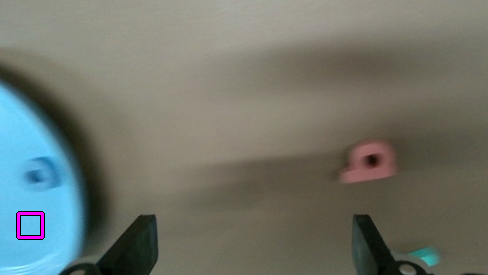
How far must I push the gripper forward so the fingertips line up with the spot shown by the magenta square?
8.4 centimetres

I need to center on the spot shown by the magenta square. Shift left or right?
left

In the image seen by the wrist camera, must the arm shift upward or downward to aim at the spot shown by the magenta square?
down

